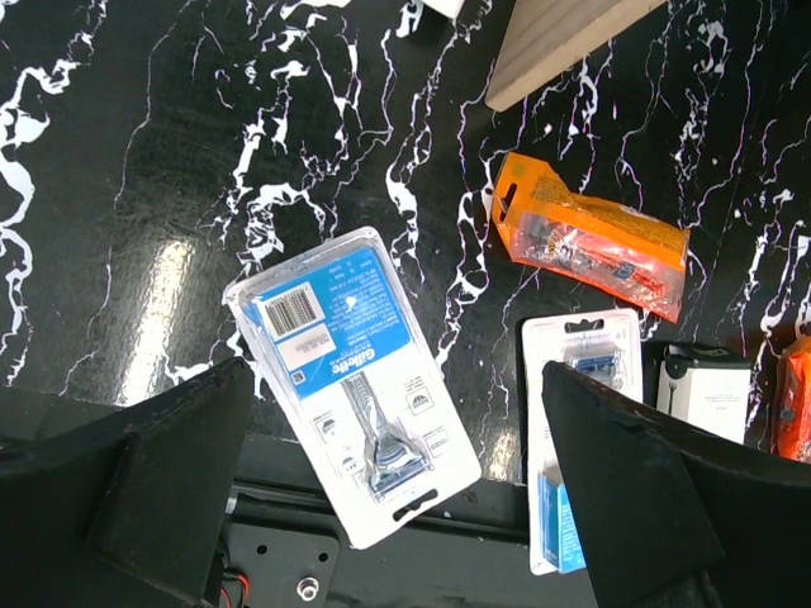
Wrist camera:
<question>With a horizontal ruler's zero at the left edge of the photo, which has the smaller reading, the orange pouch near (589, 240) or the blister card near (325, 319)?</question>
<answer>the blister card</answer>
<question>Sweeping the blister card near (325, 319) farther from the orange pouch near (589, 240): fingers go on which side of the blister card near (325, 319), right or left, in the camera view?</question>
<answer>right</answer>
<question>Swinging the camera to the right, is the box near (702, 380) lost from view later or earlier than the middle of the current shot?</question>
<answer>later</answer>
